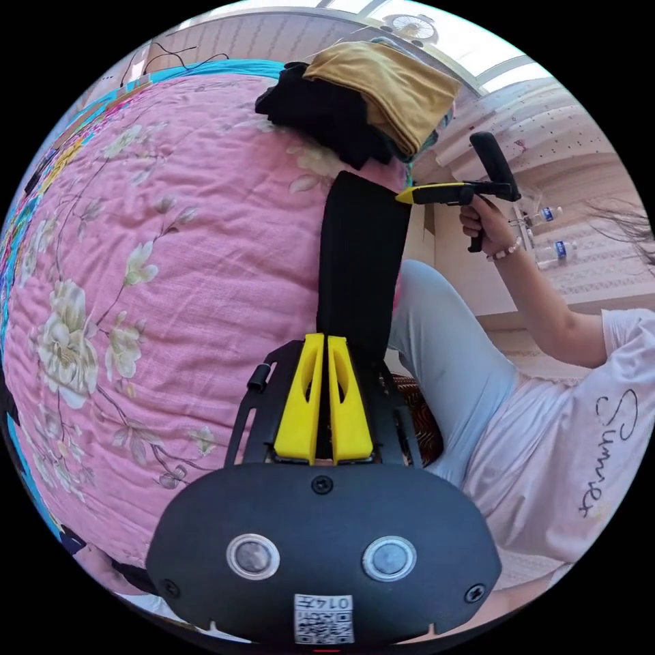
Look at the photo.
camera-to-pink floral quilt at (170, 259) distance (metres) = 0.173
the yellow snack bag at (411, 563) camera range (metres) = No yellow snack bag in this image.
